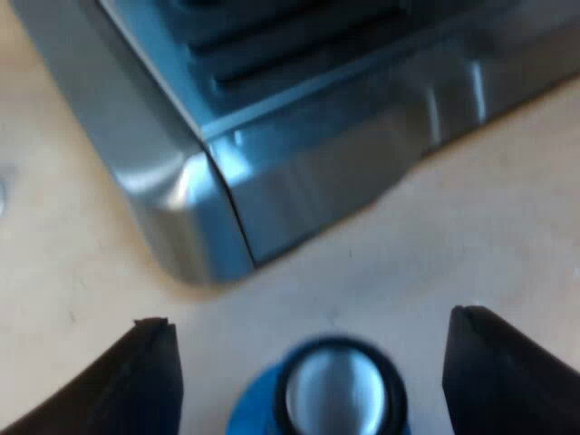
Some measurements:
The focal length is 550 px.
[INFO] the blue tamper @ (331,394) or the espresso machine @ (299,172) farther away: the espresso machine
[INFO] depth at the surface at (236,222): 151mm
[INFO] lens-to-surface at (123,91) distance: 154mm
